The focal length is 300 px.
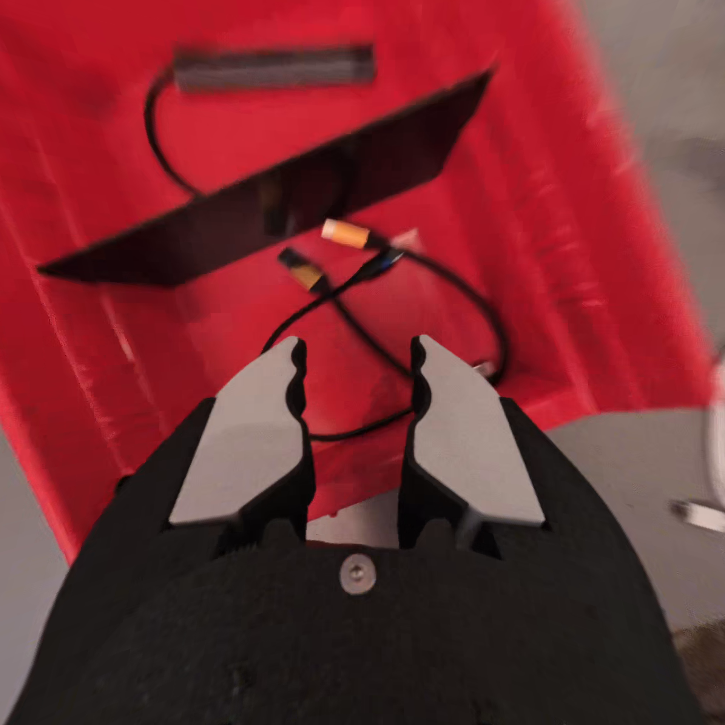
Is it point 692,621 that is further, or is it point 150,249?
point 692,621

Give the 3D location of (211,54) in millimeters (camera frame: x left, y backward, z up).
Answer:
(89, -180, 183)

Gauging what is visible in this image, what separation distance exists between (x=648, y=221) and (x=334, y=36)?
212mm

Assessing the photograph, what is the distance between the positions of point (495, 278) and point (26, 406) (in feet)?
0.687

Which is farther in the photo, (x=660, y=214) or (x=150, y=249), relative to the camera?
(x=660, y=214)

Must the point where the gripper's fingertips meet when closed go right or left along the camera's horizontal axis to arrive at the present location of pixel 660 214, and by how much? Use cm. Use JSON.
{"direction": "right", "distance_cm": 18.6}

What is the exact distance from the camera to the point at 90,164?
0.168 metres

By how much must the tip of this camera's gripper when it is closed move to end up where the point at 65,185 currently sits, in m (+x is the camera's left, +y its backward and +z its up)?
(0.145, -0.007, 0.077)

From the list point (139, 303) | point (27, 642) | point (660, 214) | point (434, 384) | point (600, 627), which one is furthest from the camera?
point (27, 642)

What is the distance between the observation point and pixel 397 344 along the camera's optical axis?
0.194 meters

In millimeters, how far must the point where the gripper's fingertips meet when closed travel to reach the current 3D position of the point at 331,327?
57

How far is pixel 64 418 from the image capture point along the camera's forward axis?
115 mm

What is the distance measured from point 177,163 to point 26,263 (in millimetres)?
113

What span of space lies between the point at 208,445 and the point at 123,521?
2.1 centimetres

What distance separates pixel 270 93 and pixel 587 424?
0.289m

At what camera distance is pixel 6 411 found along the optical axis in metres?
0.101

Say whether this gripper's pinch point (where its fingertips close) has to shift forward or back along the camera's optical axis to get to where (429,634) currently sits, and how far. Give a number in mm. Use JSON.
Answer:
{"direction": "back", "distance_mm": 100}

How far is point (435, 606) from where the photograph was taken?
0.045 meters

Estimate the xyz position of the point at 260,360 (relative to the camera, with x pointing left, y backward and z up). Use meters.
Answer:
(0.036, -0.108, 0.001)

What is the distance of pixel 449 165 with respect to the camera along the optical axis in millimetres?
171

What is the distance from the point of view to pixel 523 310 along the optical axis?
0.155 meters

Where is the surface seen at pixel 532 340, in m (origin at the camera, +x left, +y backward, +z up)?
(-0.088, -0.158, 0.011)

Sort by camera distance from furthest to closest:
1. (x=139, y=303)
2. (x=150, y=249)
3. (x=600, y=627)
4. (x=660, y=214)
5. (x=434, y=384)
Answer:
(x=660, y=214), (x=139, y=303), (x=150, y=249), (x=434, y=384), (x=600, y=627)

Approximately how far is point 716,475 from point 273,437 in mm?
277

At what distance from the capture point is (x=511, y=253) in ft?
0.484

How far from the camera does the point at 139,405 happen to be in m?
0.146

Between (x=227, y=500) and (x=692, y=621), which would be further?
(x=692, y=621)
